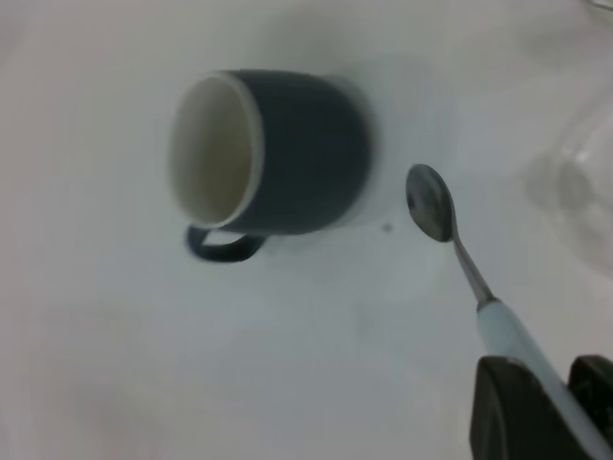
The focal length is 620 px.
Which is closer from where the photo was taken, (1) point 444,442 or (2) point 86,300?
(1) point 444,442

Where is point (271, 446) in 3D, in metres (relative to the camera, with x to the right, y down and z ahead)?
(-0.024, 0.149, 0.428)

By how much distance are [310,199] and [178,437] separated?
282 mm

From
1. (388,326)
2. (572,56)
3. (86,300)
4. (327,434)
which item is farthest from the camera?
(86,300)

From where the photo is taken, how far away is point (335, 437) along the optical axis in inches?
15.23

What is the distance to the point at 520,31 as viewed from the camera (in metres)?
0.29

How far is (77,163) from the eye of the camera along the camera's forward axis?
58.2 cm

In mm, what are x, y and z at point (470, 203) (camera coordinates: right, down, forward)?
(82, -14, 314)

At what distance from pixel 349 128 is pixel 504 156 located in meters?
0.08

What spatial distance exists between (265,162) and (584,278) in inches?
5.99

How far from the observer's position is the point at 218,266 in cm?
45.5

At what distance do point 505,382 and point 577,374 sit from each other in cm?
2.2

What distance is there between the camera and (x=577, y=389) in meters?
0.12

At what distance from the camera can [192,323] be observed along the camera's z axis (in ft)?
1.57

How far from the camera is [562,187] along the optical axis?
282 mm

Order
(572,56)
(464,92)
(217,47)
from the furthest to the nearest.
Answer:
(217,47)
(464,92)
(572,56)

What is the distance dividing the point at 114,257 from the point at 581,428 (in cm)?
48.7

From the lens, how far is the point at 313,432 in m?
0.40

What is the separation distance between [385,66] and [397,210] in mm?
79

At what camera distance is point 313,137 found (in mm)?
314

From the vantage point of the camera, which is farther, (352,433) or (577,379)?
(352,433)

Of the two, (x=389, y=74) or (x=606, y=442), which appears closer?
(x=606, y=442)

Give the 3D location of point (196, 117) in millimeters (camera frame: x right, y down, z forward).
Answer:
(-58, -60, 329)
